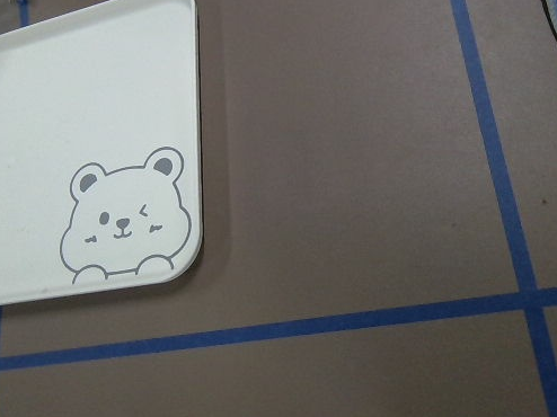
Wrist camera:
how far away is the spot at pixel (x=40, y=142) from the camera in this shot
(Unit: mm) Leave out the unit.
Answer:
461
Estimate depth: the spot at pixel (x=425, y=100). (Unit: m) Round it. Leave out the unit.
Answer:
0.36
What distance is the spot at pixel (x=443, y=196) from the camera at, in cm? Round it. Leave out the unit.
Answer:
34
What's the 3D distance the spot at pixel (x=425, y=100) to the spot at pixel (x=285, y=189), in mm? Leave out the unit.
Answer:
115
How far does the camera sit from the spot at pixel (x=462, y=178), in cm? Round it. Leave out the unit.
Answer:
34
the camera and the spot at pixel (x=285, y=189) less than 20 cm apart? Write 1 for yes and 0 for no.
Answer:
0
